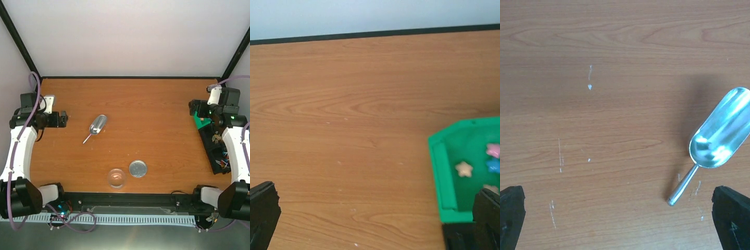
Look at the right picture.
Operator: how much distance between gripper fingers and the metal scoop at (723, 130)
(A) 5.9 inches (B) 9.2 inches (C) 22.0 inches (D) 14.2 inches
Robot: B
